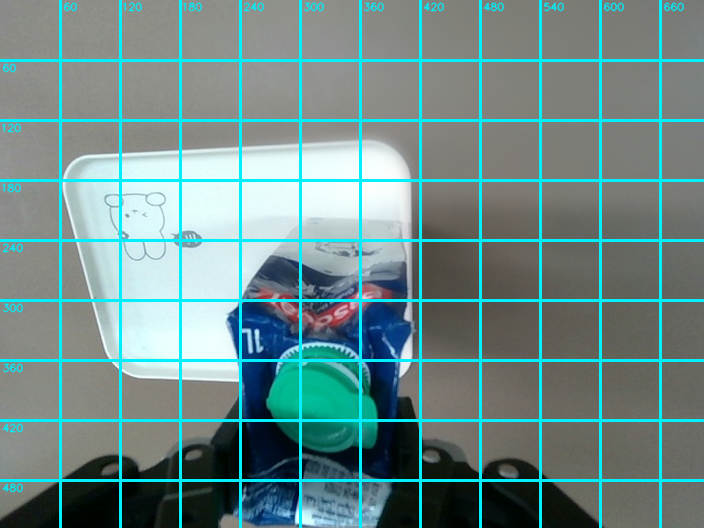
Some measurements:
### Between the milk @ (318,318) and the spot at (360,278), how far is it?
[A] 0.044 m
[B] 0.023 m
[B] 0.023 m

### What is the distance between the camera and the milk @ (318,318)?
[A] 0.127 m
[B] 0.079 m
[A] 0.127 m

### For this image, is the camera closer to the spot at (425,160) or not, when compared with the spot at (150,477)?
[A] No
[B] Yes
[A] No

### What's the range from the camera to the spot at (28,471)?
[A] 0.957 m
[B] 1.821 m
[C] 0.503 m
[C] 0.503 m

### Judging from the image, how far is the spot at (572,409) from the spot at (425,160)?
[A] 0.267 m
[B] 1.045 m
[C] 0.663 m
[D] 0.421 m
[A] 0.267 m

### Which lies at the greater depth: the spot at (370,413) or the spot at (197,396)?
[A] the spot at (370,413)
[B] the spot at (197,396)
[B] the spot at (197,396)

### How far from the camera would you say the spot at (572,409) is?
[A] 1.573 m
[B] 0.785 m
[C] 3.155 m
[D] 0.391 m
[D] 0.391 m

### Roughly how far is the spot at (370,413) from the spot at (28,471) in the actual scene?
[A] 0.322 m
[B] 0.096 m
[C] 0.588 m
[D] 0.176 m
[C] 0.588 m

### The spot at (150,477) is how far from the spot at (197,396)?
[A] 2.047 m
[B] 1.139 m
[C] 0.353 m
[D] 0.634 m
[C] 0.353 m

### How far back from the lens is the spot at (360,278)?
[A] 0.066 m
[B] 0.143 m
[B] 0.143 m

